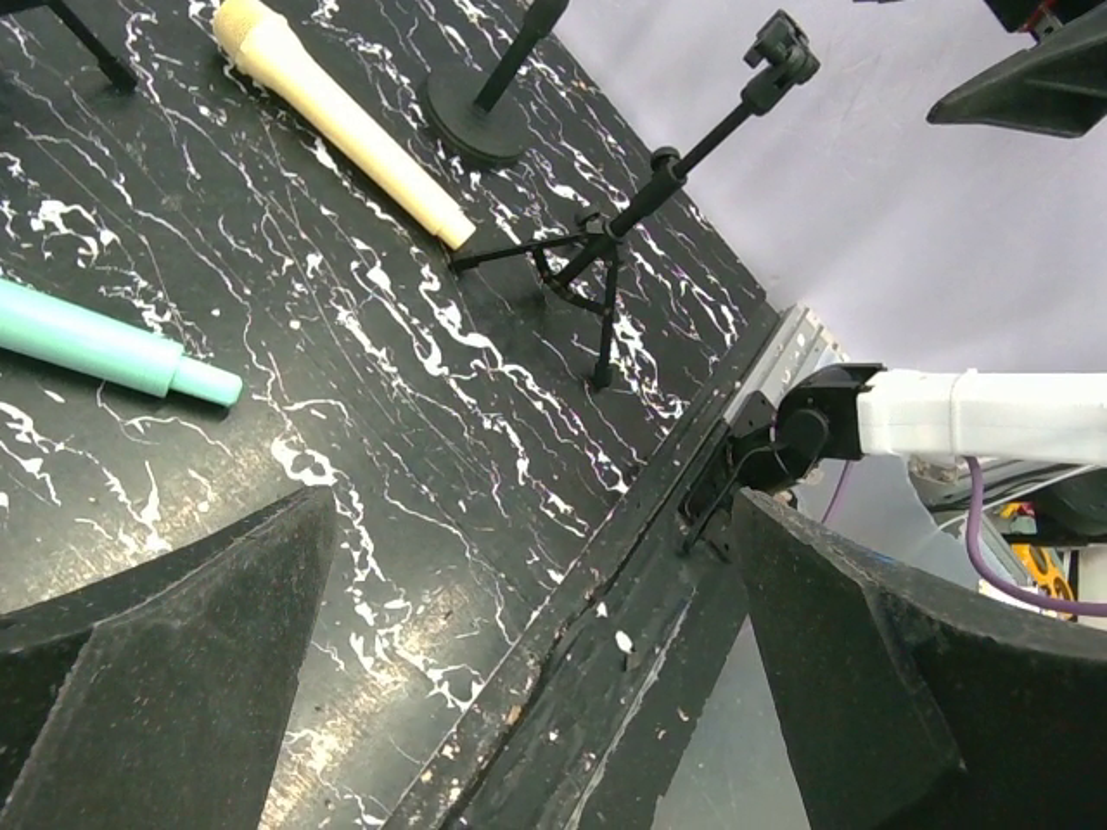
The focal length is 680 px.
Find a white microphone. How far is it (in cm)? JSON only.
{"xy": [255, 35], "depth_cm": 47.2}
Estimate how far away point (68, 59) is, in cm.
43.3
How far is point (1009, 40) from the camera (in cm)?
58.4
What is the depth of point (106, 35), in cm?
45.5
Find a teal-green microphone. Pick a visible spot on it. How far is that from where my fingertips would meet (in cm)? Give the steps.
Where the fingertips would meet: at (532, 503), depth ~ 14.9 cm
Teal-green microphone: at (44, 327), depth ~ 34.0 cm
Ahead = object depth - fingertip depth = 34.0 - 14.9 = 19.1 cm
Right of the fingertips ~ -25.1 cm
Down from the fingertips ~ -6.5 cm
Total distance = sqrt(ahead**2 + right**2 + down**2) = sqrt(19.1**2 + (-25.1)**2 + (-6.5)**2) = 32.2 cm
